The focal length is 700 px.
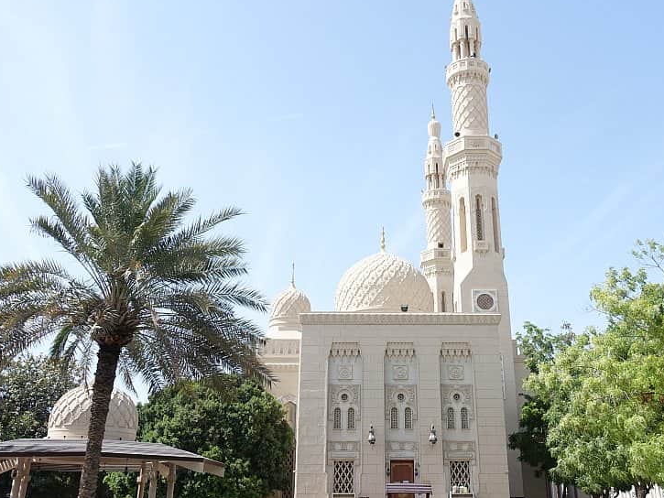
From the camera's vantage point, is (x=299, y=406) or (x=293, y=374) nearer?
(x=299, y=406)

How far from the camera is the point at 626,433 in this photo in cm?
1567

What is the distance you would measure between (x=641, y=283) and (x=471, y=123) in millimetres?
19318

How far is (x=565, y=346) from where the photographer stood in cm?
2766

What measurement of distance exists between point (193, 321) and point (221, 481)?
542 inches

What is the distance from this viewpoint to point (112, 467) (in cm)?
2392

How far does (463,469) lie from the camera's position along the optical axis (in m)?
25.3

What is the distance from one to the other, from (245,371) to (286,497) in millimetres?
17716

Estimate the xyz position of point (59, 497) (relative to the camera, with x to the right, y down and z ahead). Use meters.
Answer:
(-12.96, 11.88, 34.08)

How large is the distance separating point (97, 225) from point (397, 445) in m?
15.2

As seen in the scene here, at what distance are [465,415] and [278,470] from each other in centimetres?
800

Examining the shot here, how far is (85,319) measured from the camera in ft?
48.2

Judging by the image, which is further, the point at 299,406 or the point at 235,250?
the point at 299,406

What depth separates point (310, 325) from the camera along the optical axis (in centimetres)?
2759

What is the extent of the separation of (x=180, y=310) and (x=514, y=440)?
18.3 metres

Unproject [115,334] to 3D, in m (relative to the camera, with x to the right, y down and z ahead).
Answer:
(-4.39, 1.74, 14.46)

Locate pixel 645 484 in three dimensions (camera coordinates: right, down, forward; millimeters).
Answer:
(10066, 7583, 21922)

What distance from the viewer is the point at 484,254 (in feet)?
104

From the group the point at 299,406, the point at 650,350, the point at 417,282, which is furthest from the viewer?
the point at 417,282

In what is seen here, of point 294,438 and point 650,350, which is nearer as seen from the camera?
point 650,350

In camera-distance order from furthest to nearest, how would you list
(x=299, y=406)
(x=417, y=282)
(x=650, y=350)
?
1. (x=417, y=282)
2. (x=299, y=406)
3. (x=650, y=350)

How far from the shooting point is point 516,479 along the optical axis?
28.3 m

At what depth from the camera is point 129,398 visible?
26.9 metres
